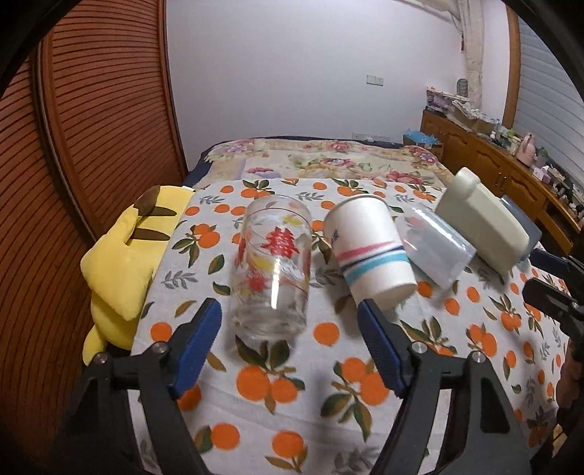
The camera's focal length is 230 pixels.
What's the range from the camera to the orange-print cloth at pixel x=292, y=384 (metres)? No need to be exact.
0.13 metres.

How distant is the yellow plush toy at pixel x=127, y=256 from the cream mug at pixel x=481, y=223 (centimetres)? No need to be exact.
52 centimetres.

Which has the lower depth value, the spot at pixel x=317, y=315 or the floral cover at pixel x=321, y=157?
The spot at pixel x=317, y=315.

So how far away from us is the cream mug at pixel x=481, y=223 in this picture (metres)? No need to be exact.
0.19 metres.

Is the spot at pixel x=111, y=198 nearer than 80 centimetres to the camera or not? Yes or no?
Yes.

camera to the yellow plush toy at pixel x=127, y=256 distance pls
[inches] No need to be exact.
12 inches.

